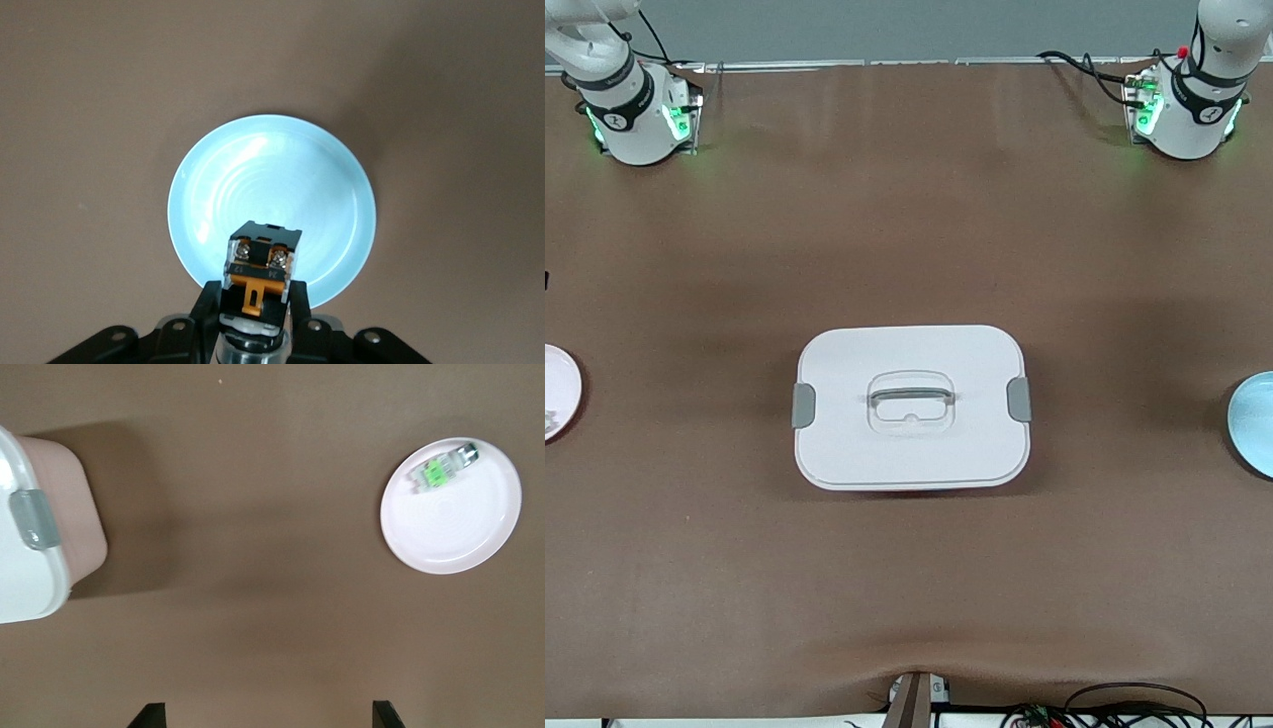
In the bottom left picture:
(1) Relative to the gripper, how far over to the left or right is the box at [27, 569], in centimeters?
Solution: 29.8 centimeters left
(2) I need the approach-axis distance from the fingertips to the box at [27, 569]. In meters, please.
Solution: 0.255 meters
